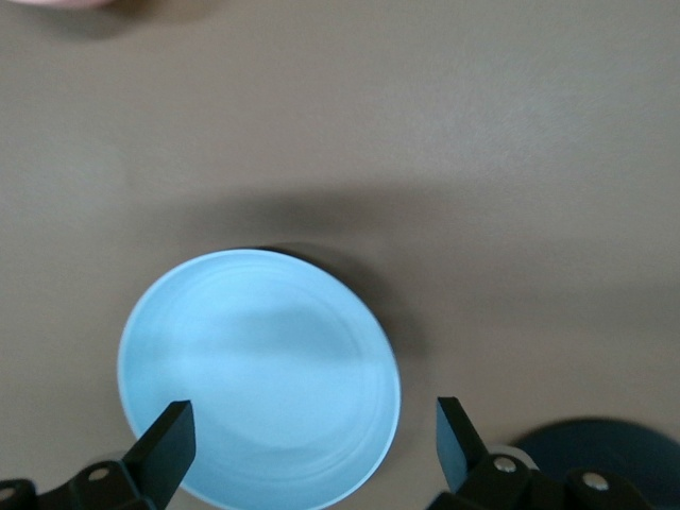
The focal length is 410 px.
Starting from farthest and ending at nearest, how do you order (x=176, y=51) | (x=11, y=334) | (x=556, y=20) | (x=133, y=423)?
(x=11, y=334)
(x=133, y=423)
(x=176, y=51)
(x=556, y=20)

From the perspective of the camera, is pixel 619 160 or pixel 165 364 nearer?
pixel 619 160

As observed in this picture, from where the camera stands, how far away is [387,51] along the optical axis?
244 mm

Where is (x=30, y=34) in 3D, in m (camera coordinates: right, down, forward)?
(-0.215, -0.153, 0.281)

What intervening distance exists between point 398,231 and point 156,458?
18.9cm

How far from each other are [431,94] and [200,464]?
0.310m

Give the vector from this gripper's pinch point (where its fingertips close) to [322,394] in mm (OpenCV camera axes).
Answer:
(-4, 40, 133)

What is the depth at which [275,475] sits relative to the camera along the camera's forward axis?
306 millimetres

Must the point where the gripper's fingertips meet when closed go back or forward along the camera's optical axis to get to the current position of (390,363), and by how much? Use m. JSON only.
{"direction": "forward", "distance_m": 0.102}

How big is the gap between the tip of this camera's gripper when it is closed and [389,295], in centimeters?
12.6

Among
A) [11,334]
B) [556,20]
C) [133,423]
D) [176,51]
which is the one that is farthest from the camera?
[11,334]

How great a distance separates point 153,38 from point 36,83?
0.096 metres

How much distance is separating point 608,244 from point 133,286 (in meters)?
0.325

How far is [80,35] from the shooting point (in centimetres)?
27.5

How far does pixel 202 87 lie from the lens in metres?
0.269

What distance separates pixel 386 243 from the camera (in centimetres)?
27.0

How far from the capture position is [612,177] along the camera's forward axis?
0.237 m

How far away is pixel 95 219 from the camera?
0.995 ft

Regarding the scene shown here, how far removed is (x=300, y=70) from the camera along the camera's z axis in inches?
10.06

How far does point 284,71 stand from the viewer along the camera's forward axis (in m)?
0.257

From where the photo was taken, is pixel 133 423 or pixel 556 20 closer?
pixel 556 20

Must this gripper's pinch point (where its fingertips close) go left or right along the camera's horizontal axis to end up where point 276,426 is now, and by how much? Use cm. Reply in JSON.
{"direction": "left", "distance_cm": 3.9}

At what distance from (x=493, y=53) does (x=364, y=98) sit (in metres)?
0.078

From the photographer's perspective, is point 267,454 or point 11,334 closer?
point 267,454

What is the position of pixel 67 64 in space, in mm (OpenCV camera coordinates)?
(-190, -133, 281)

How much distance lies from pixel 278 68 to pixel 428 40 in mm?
93

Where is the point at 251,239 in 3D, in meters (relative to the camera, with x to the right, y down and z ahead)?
(-0.064, -0.012, 0.288)
